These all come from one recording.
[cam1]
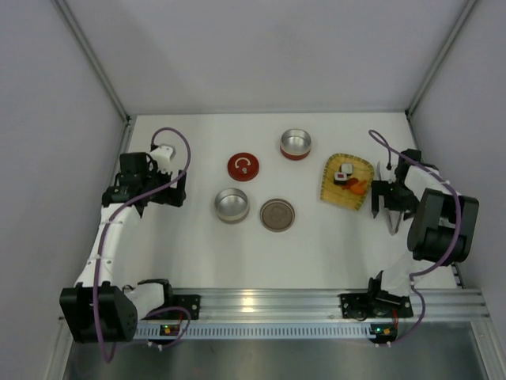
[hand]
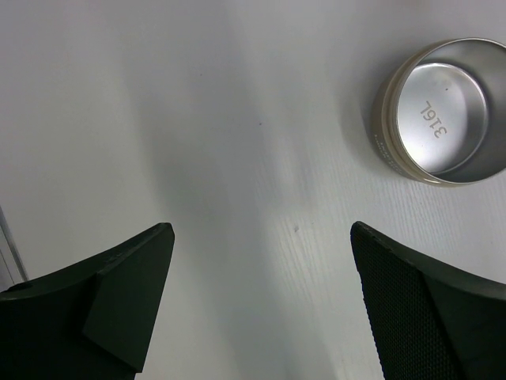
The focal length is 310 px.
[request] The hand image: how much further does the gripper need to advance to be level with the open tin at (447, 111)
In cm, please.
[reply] 15.4 centimetres.
